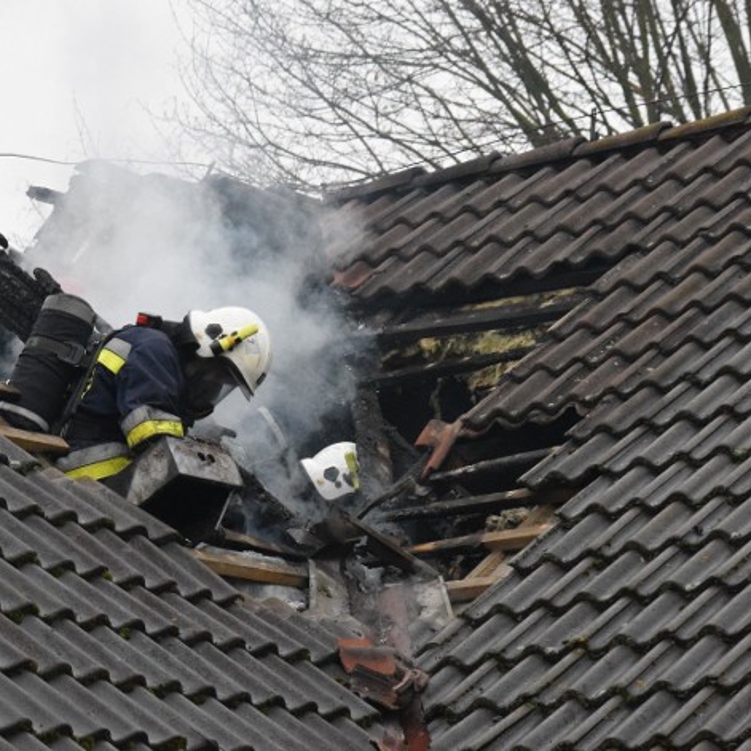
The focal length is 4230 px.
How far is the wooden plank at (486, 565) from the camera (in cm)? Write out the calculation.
Edges: (467, 582), (502, 550)
Actual size ≈ 20.0 cm
Apparent size = sqrt((502 - 467)^2 + (582 - 550)^2) = 47 px
Depth = focal length * actual size / apparent size = 4230 * 20.0 / 47 = 1800.0 cm
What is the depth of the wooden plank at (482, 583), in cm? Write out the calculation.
Edges: (446, 588), (511, 569)
Actual size ≈ 27.5 cm
Apparent size = sqrt((511 - 446)^2 + (588 - 569)^2) = 68 px
Depth = focal length * actual size / apparent size = 4230 * 27.5 / 68 = 1710.7 cm
